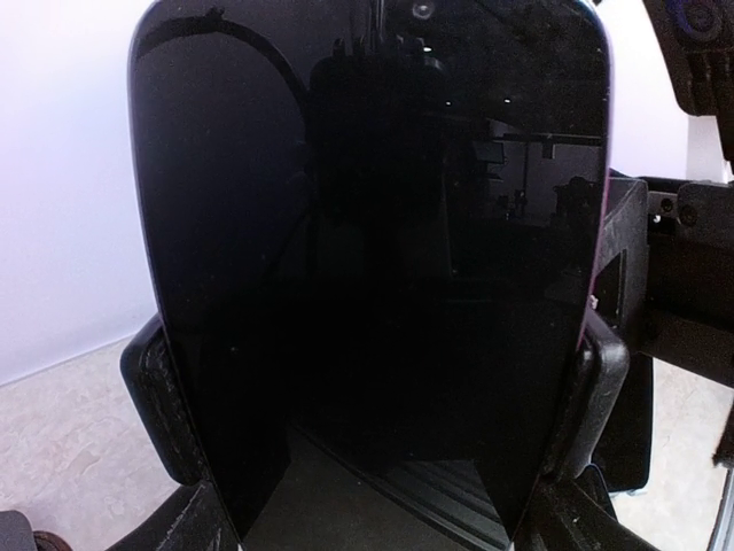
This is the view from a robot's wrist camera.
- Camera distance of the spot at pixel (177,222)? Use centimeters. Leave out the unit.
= 5.9
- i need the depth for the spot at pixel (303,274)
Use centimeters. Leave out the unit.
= 6.2
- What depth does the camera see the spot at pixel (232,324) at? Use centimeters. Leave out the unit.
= 6.4
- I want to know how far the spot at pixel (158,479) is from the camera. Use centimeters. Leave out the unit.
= 32.6
